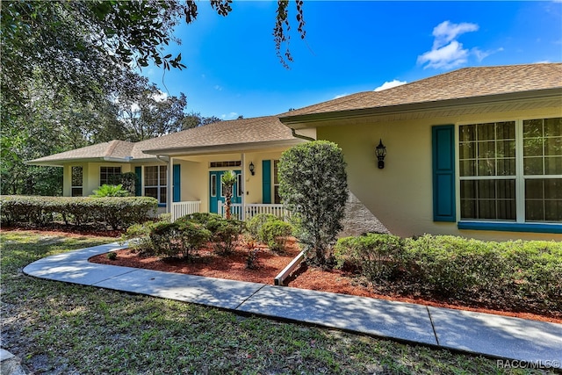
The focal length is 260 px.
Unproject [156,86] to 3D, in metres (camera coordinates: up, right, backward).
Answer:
(2.41, -2.96, -6.13)

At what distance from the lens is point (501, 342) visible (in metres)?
2.56

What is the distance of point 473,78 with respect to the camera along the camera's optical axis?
225 inches

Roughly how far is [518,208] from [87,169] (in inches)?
665

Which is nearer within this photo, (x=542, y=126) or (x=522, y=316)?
(x=522, y=316)

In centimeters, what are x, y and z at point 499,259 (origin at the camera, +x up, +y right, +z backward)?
(-98, 298, -351)

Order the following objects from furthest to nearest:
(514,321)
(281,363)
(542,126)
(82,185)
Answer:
1. (82,185)
2. (542,126)
3. (514,321)
4. (281,363)

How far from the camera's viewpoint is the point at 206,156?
11422 mm

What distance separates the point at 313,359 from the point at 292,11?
164 inches

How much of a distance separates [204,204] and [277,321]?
9.33 meters

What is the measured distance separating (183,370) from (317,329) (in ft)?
4.63

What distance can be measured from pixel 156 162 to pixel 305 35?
11.2 meters

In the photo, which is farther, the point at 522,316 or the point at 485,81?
the point at 485,81

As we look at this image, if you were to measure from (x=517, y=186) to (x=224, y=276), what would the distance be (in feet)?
19.1

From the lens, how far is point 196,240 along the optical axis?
213 inches

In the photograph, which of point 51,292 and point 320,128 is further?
point 320,128

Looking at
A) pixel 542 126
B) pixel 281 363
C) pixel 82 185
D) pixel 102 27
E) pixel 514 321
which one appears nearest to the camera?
pixel 281 363

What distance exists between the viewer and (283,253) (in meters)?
6.27

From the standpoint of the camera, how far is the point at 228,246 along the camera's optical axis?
6.11m

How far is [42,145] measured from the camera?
16203 mm

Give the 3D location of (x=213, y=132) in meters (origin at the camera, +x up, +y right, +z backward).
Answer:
(2.54, -3.08, -11.80)

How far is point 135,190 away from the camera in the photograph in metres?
13.1

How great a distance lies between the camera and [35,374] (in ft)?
7.32
